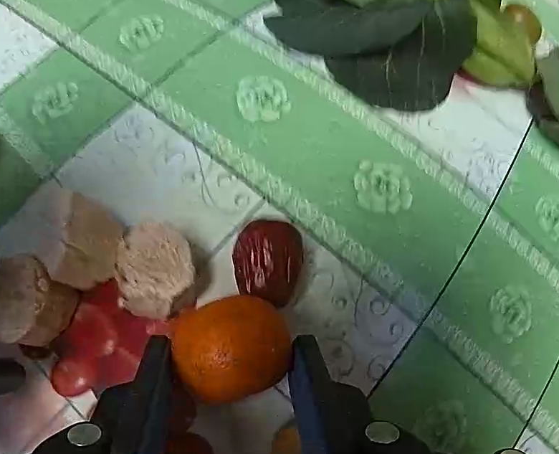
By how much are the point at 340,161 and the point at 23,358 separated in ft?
0.437

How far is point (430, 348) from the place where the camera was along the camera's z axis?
140 millimetres

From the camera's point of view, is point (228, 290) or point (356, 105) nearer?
point (228, 290)

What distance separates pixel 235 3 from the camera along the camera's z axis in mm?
197

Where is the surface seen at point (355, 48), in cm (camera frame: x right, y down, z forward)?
(3.4, -7.6, 17.7)

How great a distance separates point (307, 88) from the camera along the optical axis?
0.583 feet

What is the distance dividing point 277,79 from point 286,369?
119 millimetres

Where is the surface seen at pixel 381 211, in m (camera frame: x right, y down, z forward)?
(0.037, -0.006, 0.158)

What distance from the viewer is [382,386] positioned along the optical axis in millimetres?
133

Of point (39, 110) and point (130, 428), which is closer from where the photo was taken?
point (130, 428)

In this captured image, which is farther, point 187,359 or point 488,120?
point 488,120

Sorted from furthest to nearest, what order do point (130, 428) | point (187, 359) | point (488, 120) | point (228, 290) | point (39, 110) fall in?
point (488, 120), point (39, 110), point (228, 290), point (187, 359), point (130, 428)

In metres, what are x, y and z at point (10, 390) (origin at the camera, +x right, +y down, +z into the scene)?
(-0.076, 0.047, 0.103)

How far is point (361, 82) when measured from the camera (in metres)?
0.180

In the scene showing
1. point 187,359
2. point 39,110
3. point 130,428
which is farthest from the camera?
point 39,110

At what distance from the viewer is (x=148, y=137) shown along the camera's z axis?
0.530ft

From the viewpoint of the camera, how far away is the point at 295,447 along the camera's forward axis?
0.378ft

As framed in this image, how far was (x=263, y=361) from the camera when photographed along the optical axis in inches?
4.08

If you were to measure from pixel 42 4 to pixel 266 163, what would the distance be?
158 millimetres

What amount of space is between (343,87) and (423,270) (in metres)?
0.082

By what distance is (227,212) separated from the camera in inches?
5.98

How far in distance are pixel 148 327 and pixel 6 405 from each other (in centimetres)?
5.7

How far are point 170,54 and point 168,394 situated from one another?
142mm
